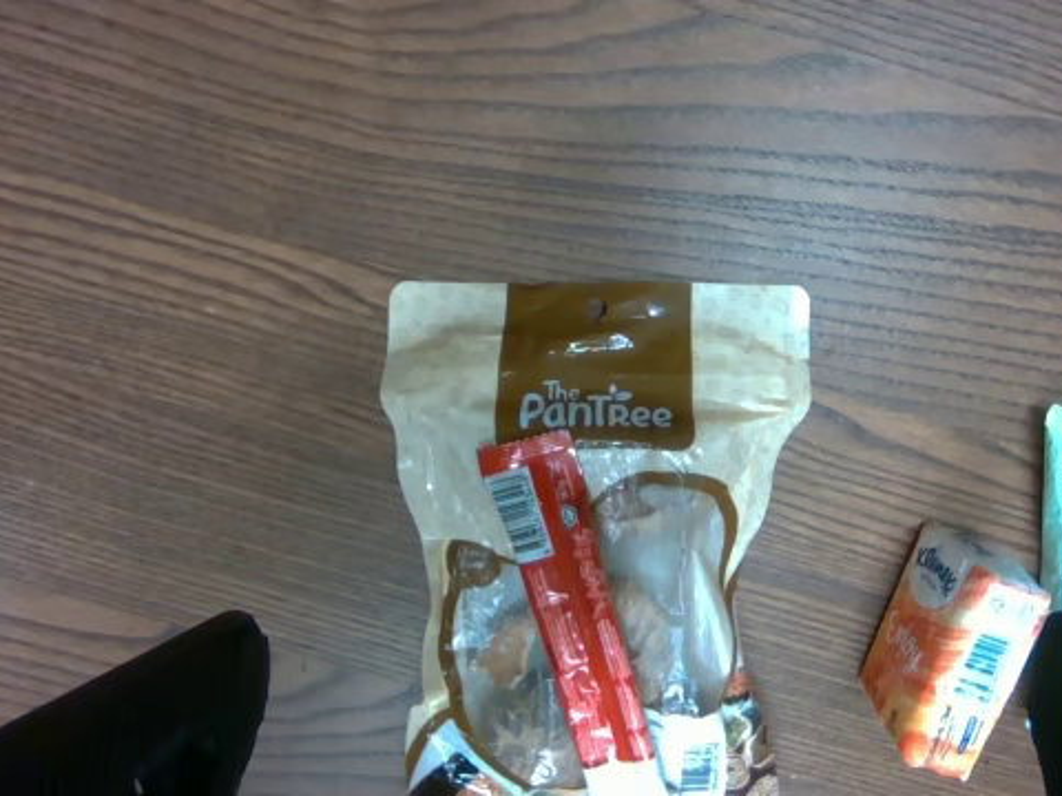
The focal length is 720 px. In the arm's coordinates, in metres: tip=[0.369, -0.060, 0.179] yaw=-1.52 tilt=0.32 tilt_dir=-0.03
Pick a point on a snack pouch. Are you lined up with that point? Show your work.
Snack pouch: pixel (589, 379)
Where the gripper would land: (623, 434)
Error right in the picture ≈ -0.012 m
Error up in the picture ≈ 0.018 m
Picture right, in the arm's axes = (cos(yaw), sin(yaw)) = (cos(-1.52), sin(-1.52)) = (0.051, -0.999)
Picture up, in the arm's axes = (-sin(yaw), cos(yaw)) = (0.999, 0.051)
Move = error right · picture right + error up · picture up = -0.012 · (0.051, -0.999) + 0.018 · (0.999, 0.051) = (0.017, 0.013) m
New position = tip + move = (0.369, -0.060) + (0.017, 0.013) = (0.386, -0.047) m
Distance to move = √(0.017² + 0.013²) = 0.021 m
Lined up (within 0.02 m)? 0.021 ≥ 0.02, so no
